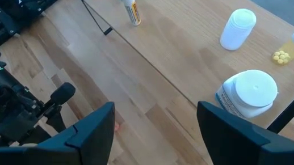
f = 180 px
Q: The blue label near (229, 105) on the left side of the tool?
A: no
